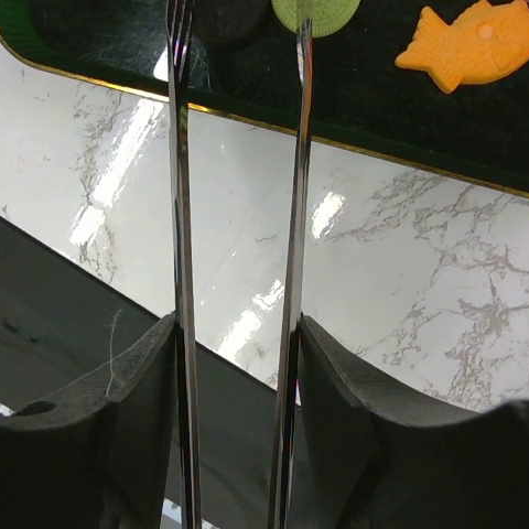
**Question:** If the gripper travels 0.08 metres the way it's pointing, do its fingertips pass the point level with the orange cookie at (490, 41)? Answer yes or no.
**Answer:** No

**Question:** From the camera's perspective, does the hand sit right or left of the orange cookie at (490, 41)?
**Answer:** Left

**Question:** Determine whether the black tray at (517, 135) is down or up from the orange cookie at (490, 41) in the image.
**Answer:** Down

**Question:** Say left or right: where is the black tray at (517, 135) relative to the gripper in the picture?
**Answer:** Right

